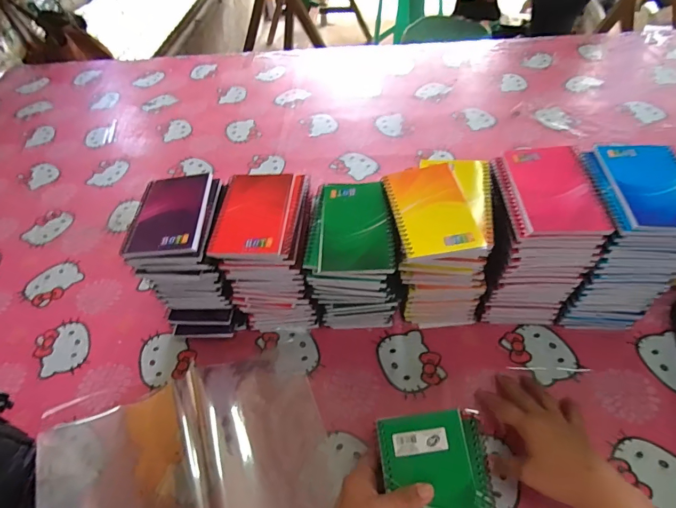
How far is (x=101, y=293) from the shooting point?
24.72 inches

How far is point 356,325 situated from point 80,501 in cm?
36.4

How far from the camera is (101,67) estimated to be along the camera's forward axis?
110.7 cm

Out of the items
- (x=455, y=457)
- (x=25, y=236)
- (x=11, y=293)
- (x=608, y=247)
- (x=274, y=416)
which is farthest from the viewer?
(x=25, y=236)

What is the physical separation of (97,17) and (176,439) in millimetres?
1659

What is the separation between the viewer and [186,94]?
100.3cm

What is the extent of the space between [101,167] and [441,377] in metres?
0.750

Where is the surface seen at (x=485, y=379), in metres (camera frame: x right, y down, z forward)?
(0.180, 0.152, 0.502)

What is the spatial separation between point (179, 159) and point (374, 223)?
1.793 feet

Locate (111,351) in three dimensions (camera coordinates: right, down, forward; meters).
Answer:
(-0.309, 0.133, 0.560)

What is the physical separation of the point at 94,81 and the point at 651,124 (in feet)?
4.170

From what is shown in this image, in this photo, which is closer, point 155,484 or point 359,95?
point 155,484

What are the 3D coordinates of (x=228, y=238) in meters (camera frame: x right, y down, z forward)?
(-0.123, -0.017, 0.464)

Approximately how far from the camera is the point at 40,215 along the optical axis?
29.35 inches

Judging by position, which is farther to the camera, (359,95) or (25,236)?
(359,95)

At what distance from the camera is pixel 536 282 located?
1.547 ft

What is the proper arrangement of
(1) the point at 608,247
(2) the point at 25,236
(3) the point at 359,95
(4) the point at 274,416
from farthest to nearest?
1. (3) the point at 359,95
2. (2) the point at 25,236
3. (4) the point at 274,416
4. (1) the point at 608,247

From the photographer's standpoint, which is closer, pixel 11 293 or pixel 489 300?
pixel 489 300

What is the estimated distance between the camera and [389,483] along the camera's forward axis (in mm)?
384

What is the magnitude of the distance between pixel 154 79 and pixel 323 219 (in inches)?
33.53

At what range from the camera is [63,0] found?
1.336 meters

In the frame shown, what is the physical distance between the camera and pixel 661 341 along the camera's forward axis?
1.671 ft

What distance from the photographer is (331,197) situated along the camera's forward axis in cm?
49.7
